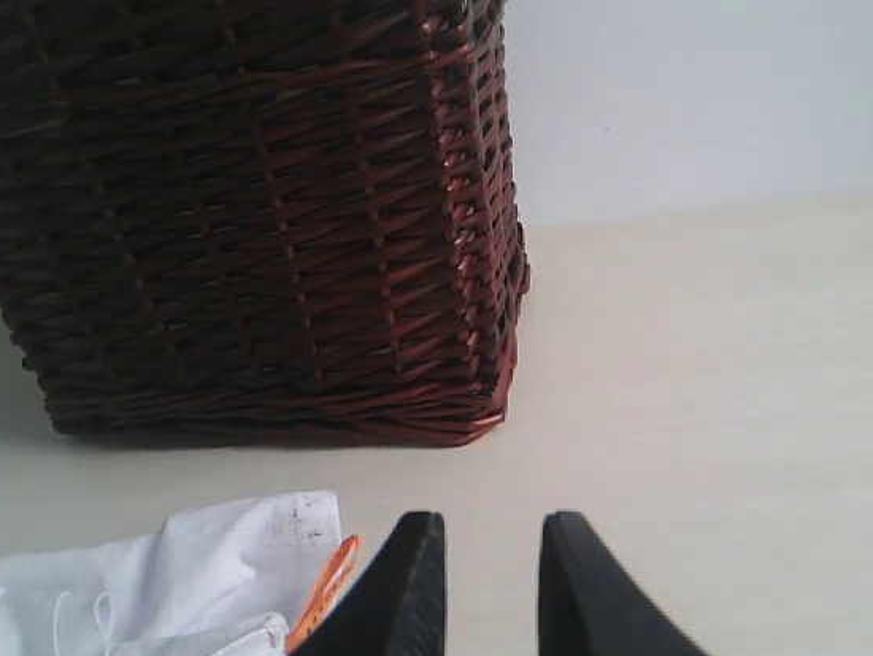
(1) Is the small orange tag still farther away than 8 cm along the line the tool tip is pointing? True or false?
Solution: true
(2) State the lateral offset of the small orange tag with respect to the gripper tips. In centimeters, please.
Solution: left by 6.5
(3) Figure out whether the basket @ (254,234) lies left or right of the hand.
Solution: left
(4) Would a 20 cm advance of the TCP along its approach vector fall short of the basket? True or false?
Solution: true
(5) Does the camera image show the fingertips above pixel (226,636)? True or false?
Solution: true
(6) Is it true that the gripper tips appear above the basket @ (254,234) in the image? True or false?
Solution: false
